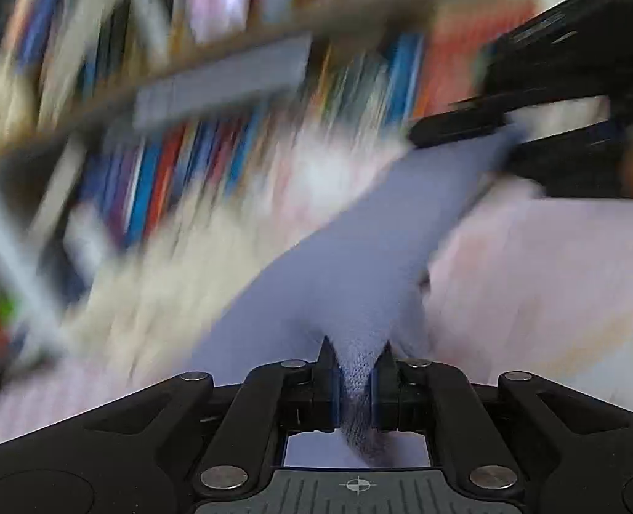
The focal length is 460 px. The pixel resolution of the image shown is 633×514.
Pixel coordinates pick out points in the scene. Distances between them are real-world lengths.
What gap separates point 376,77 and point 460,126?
450mm

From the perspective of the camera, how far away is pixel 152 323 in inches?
22.08

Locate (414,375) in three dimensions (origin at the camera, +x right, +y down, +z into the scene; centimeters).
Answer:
(2.2, 2.8, 10.2)

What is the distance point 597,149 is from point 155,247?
1.843 ft

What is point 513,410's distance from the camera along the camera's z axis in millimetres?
80

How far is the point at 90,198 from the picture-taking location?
0.62m

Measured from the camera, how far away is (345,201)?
0.52m

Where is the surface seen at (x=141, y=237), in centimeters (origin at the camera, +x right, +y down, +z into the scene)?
(-25.8, -2.5, 64.3)

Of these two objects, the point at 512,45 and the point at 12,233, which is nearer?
the point at 512,45

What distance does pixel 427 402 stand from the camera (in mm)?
92

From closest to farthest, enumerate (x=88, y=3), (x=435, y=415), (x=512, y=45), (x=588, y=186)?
(x=435, y=415), (x=512, y=45), (x=588, y=186), (x=88, y=3)

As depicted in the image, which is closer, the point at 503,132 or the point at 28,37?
the point at 503,132

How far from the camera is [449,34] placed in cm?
58.8

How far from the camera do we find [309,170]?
511 mm

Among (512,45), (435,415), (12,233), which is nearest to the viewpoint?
(435,415)

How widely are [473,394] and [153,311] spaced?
1.757ft

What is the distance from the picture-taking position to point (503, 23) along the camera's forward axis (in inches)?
23.37

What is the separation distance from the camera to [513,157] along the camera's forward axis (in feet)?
0.67

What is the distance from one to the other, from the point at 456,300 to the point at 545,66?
0.33 m

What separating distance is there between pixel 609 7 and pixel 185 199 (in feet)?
1.86

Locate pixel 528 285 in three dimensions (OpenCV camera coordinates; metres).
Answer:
(0.215, 0.032, 0.434)

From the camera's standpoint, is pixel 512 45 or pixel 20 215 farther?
pixel 20 215

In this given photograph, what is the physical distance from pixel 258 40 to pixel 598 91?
0.44 meters
